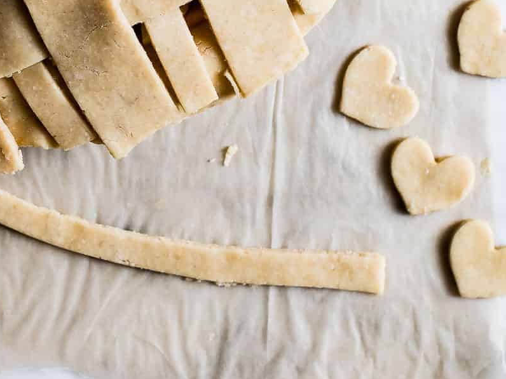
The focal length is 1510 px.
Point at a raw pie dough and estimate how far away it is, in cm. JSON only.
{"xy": [81, 228], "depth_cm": 62.5}
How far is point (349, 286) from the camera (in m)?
0.631
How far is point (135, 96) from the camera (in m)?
0.562
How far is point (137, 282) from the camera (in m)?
0.634
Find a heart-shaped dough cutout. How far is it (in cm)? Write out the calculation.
Pixel: (430, 177)
Edges: (391, 161), (468, 192)
Span in pixels = sqrt((468 - 391)**2 + (192 - 161)**2) = 83 px
Real span ~ 3.5 cm
Depth = focal length * real span / span in pixels = 1510 * 3.5 / 83 = 63.7 cm
